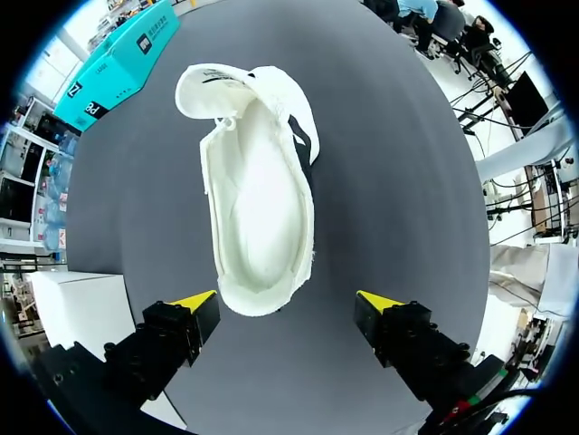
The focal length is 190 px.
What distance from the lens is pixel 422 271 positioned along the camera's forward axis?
8.50 inches

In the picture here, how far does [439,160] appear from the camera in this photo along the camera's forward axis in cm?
23.1

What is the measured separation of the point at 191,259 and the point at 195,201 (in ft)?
0.247

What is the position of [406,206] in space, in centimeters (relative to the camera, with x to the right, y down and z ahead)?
(16.2, -2.2, 22.4)

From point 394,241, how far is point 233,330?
0.238m

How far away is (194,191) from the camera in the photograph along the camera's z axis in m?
0.230

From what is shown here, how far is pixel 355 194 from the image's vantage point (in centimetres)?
22.7

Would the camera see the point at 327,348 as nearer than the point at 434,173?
Yes

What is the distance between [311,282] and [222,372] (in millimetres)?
194

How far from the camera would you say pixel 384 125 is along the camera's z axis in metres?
0.237

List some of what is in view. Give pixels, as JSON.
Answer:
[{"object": "shoe", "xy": [258, 207]}]

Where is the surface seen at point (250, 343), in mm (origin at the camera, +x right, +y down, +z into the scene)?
(-49, 158, 210)

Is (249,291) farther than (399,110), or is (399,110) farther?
(399,110)

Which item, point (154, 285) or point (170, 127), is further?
point (170, 127)

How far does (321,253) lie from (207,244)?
0.459 feet

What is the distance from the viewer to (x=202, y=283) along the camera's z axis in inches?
8.59

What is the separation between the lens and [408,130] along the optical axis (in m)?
0.236

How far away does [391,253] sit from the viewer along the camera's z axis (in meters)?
0.219
